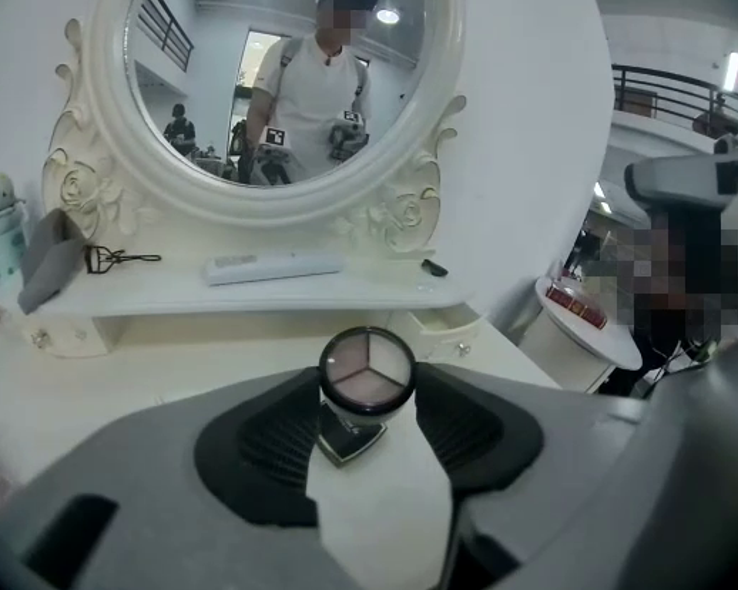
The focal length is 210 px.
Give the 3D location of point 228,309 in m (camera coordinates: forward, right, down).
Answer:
(0.208, -0.151, 0.020)

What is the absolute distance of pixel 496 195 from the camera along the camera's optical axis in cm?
47.6

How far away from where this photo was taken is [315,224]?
0.998 feet

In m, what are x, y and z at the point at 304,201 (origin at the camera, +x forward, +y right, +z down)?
(0.271, -0.090, -0.128)

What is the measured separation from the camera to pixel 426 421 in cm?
9.1

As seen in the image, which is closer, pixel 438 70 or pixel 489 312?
pixel 438 70

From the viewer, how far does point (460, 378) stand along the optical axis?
7.9cm

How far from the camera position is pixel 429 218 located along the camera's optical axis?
1.274ft

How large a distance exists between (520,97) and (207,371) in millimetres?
789

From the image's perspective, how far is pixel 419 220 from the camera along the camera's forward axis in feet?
1.194

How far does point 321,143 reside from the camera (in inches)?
10.87

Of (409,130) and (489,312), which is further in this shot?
(489,312)

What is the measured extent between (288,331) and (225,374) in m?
0.110

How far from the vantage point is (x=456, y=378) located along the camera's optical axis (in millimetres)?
79

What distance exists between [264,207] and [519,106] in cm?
59.9

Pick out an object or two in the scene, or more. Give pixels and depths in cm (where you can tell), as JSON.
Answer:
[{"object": "oval mirror", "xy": [287, 47]}, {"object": "round three-shade compact", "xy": [366, 372], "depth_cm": 9.5}]

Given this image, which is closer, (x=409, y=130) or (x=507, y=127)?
(x=409, y=130)

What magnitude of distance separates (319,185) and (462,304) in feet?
1.029
